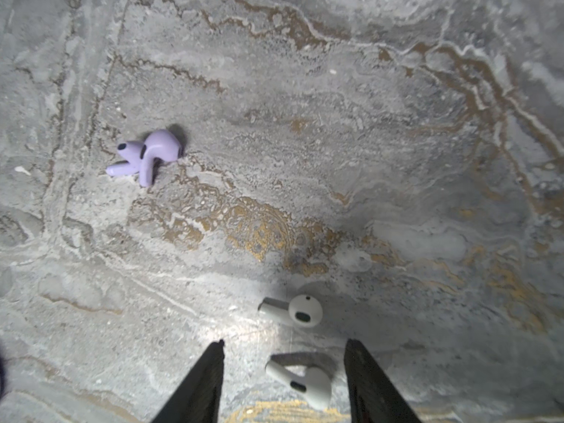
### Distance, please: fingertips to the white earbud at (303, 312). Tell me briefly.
2.9 centimeters from the fingertips.

